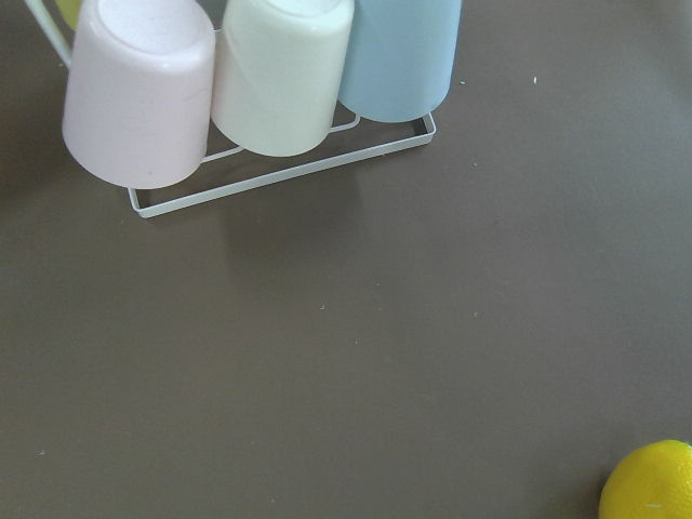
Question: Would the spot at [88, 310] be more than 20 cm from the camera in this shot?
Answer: yes

